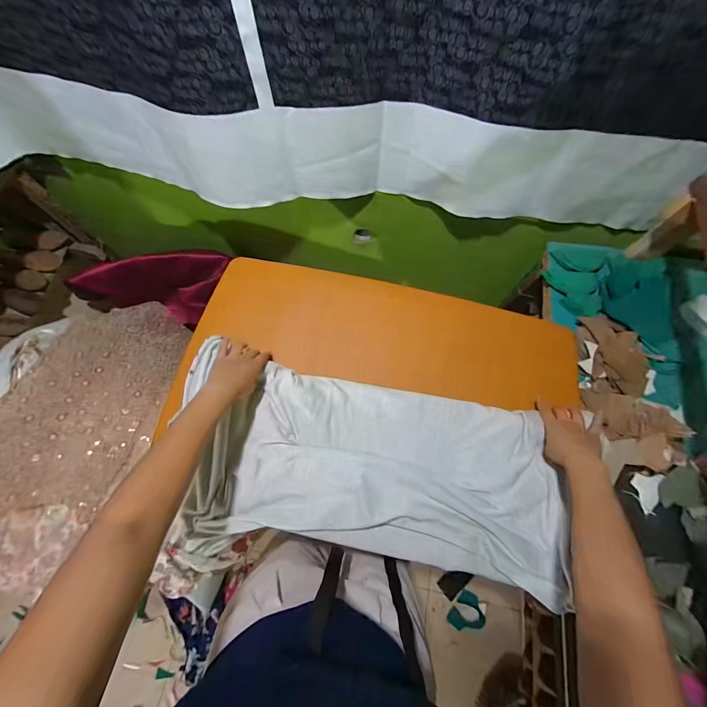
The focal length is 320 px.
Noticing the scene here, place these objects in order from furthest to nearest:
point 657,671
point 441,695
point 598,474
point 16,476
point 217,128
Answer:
point 441,695 > point 217,128 > point 16,476 > point 598,474 > point 657,671

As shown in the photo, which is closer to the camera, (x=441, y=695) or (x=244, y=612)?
(x=244, y=612)

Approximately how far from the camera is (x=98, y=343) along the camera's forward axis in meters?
0.76

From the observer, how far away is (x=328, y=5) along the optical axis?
48.3cm

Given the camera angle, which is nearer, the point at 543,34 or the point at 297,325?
the point at 543,34

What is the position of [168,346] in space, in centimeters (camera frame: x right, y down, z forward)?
(-52.0, -2.0, 89.0)

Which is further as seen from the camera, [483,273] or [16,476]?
[483,273]

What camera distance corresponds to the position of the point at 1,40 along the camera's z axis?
64.1 cm

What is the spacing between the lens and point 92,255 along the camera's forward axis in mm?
1341

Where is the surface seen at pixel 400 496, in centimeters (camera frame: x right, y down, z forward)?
(7.7, 23.3, 51.9)

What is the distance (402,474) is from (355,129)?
71.6 cm

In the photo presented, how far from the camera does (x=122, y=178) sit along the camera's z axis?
1.13 m

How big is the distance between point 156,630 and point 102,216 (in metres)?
1.51

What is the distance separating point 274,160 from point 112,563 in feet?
2.60

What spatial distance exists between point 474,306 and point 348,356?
0.33 m

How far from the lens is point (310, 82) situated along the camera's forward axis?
0.59 m

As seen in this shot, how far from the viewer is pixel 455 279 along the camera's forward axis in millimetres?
1192

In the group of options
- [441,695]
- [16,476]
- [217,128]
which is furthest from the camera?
[441,695]

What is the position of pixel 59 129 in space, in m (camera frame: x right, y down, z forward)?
(-0.802, -0.611, 0.867)

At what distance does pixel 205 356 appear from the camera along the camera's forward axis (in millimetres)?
562

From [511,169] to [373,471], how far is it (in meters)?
0.71

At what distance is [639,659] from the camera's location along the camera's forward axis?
0.834 feet

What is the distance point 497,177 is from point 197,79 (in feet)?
2.09
